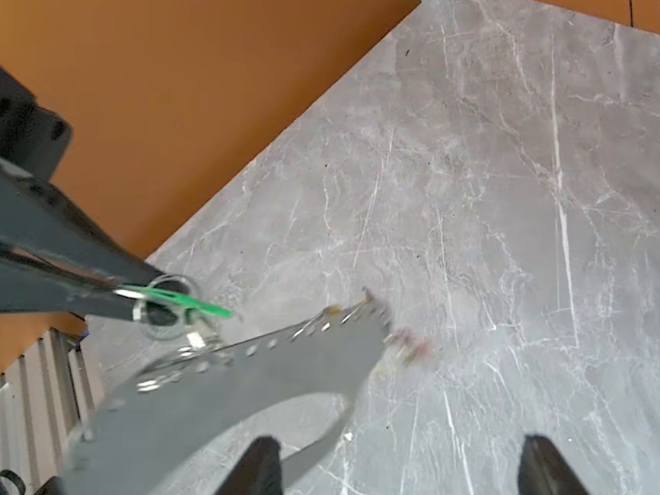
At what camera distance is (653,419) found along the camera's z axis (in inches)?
13.95

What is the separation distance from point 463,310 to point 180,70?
1.513 ft

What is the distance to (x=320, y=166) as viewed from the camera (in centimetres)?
66.8

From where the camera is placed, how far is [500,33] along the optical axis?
2.054ft

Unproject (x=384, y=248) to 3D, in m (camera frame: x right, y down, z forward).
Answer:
(0.061, -0.002, 0.550)

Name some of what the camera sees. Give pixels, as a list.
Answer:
- keyring [200,335]

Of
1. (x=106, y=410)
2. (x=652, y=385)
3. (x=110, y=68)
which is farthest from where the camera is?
(x=110, y=68)

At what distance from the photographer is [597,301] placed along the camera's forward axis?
410 millimetres

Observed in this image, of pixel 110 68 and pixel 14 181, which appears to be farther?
pixel 110 68

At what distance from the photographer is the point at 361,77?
0.722 meters

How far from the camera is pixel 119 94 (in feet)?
2.140

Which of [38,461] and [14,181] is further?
[38,461]

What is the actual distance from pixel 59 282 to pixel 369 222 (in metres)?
0.432

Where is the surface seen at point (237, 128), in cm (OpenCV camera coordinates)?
(-12.9, -16.6, 75.1)

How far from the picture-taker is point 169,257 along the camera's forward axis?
724mm

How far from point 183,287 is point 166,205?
0.610 metres

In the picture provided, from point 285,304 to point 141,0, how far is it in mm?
373

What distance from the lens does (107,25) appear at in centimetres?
60.7
